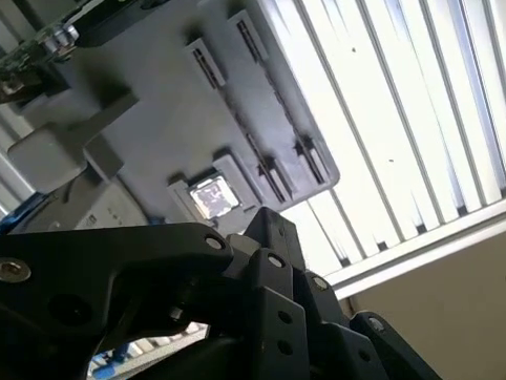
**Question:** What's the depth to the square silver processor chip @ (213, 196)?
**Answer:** Around 36.0cm.

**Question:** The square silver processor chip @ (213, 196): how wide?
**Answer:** Around 3.5cm.

